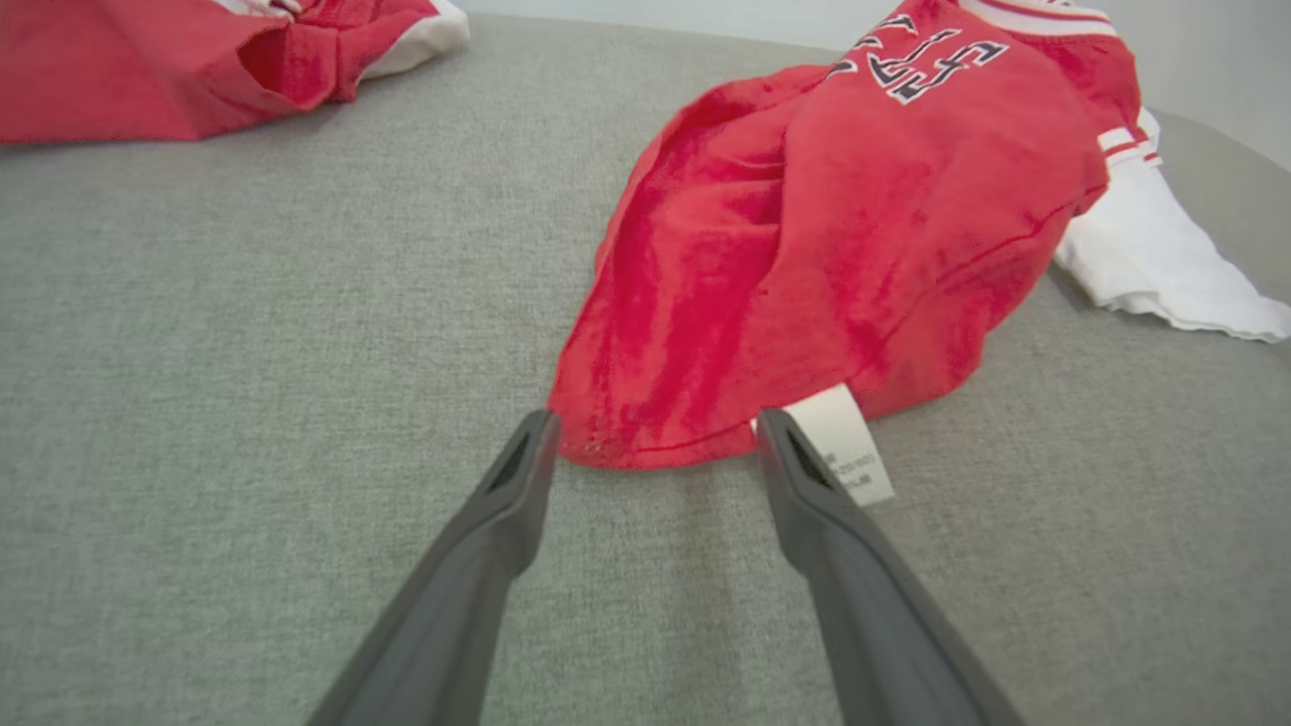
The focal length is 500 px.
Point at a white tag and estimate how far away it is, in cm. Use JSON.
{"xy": [847, 445], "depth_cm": 11.7}
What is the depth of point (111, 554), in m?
0.099
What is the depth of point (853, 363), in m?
0.129
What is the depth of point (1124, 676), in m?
0.115
